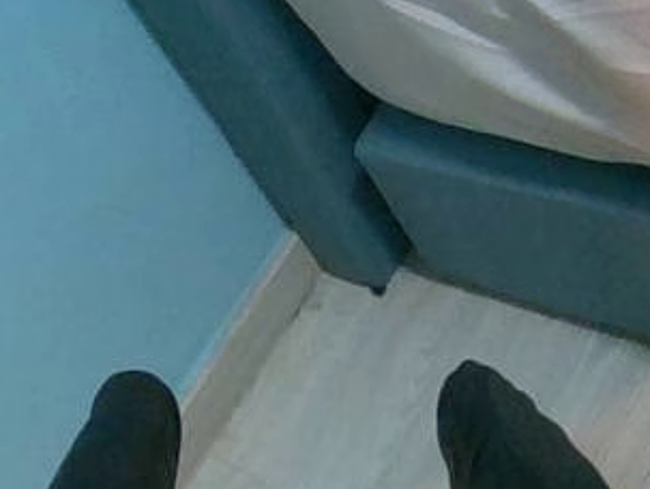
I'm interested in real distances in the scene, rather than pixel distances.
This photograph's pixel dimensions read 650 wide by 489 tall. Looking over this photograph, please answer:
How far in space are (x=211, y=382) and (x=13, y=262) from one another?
264 mm

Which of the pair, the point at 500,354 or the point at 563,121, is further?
the point at 500,354

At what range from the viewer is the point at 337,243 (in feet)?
2.641

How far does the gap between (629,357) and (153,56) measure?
1.481ft

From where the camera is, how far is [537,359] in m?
0.770

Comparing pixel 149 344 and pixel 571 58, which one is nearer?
pixel 571 58

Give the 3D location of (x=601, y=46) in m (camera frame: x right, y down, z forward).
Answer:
(0.131, -0.094, 0.438)

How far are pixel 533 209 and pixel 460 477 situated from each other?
51.7 centimetres

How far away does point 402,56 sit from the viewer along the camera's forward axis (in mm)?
544

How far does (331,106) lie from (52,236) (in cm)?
22.7

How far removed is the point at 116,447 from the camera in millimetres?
84

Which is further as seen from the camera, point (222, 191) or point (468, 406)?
point (222, 191)

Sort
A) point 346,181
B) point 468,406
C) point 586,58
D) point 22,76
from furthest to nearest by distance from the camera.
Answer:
1. point 346,181
2. point 22,76
3. point 586,58
4. point 468,406

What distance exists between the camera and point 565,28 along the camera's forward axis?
17.57 inches

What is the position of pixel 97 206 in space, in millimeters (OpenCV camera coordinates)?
(-174, -28, 660)

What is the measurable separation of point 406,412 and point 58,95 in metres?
0.406

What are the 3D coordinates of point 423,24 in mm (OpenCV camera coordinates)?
(54, -122, 507)

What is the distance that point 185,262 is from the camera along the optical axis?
75.5 cm

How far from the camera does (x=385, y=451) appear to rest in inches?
30.41

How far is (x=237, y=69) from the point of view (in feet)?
2.081

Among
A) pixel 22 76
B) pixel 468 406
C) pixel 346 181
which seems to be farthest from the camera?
pixel 346 181

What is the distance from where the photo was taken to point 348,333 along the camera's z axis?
2.826ft

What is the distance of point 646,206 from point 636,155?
0.155 ft
